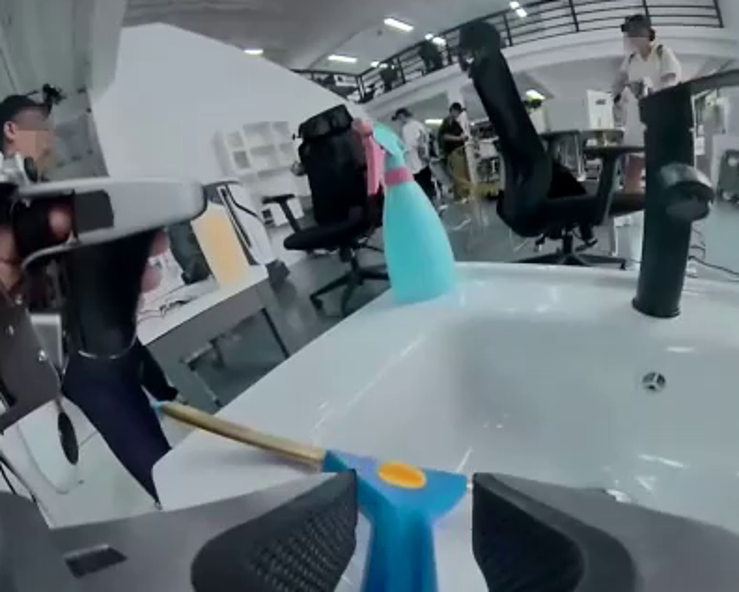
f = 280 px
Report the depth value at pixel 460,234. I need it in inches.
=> 113.9 inches
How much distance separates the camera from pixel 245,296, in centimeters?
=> 87.5 centimeters
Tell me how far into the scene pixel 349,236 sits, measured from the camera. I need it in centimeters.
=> 148.0 centimeters
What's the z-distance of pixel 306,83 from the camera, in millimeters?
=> 4200 millimeters
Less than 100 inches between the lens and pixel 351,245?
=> Yes
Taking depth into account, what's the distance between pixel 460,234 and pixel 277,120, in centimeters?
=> 313.1 centimeters
